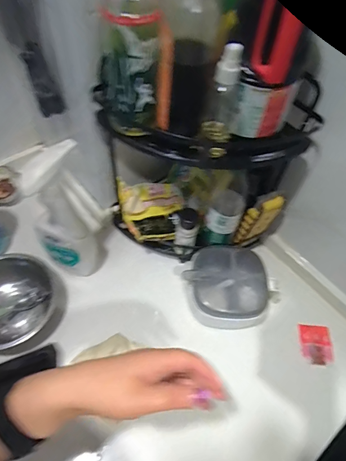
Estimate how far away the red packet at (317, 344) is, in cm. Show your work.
Opposite edges: (315, 325), (315, 365)
Physical size ≈ 7.3 cm
Apparent size = 365 − 325 = 40 px
Focal length ≈ 330 px
Depth = focal length × physical size / apparent size = 330 × 7.3 / 40 = 60.2 cm
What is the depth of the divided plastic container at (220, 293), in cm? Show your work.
Opposite edges: (185, 292), (279, 292)
Physical size ≈ 17.4 cm
Apparent size = 279 − 185 = 94 px
Depth = focal length × physical size / apparent size = 330 × 17.4 / 94 = 61.1 cm
